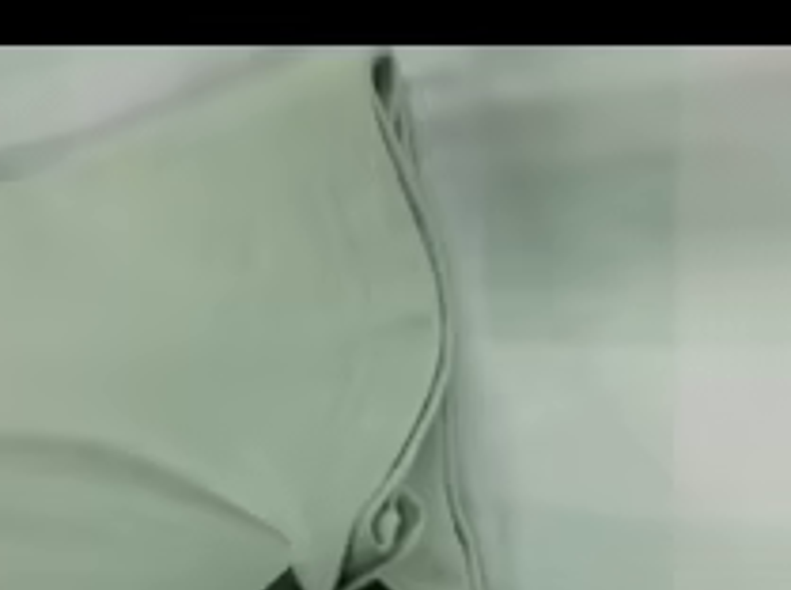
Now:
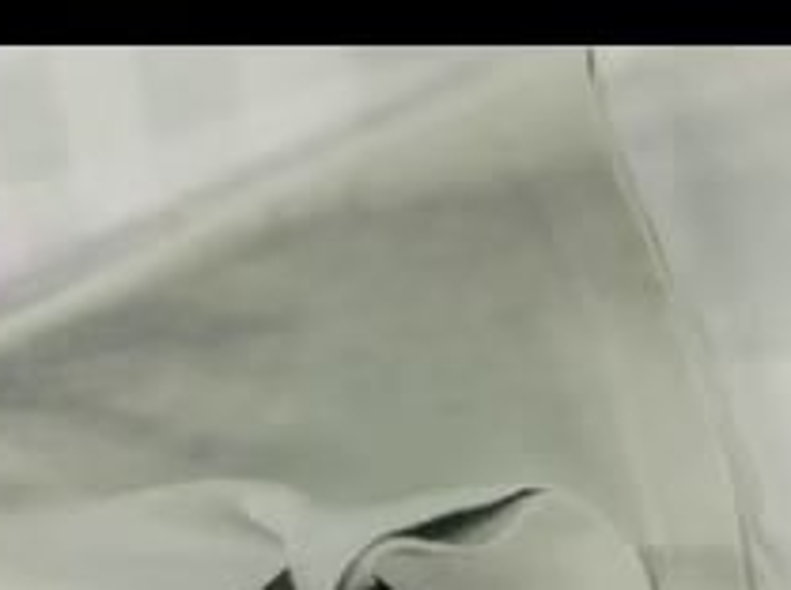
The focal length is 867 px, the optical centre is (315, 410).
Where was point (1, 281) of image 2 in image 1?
out of view
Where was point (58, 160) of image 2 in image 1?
out of view
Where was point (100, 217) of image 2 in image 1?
out of view
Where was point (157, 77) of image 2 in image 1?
out of view
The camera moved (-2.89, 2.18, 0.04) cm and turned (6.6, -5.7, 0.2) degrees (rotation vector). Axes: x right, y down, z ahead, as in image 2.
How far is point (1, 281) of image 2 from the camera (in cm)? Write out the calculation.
Match in image 1: out of view, so can't triangulate
Depth ~ 35.2 cm
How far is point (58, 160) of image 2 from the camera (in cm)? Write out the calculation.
Match in image 1: out of view, so can't triangulate
Depth ~ 31.1 cm
